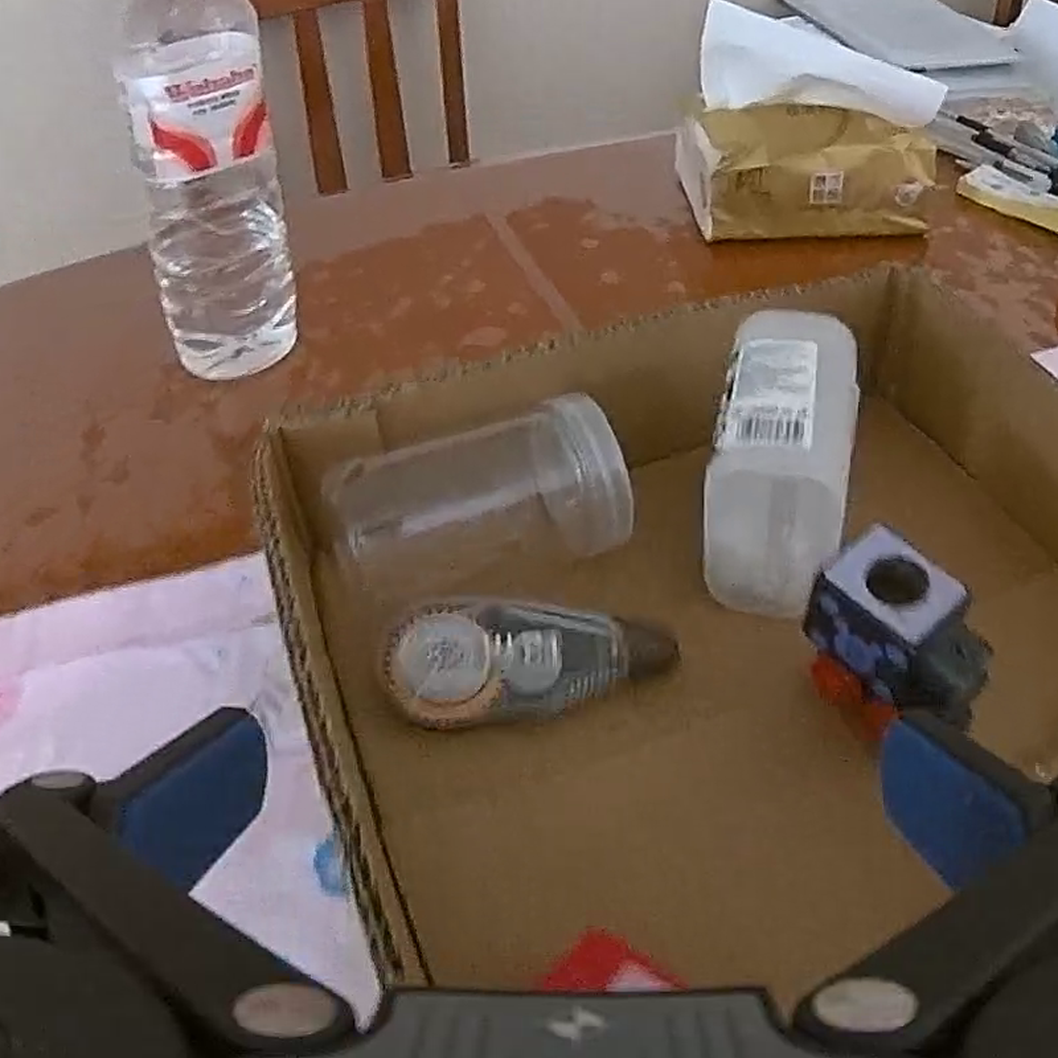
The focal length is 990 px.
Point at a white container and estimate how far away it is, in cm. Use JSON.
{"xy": [787, 413], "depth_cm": 28.3}
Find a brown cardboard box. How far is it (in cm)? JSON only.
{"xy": [706, 819], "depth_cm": 25.5}
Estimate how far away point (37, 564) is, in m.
0.351
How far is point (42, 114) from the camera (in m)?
0.994
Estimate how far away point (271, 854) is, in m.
0.259
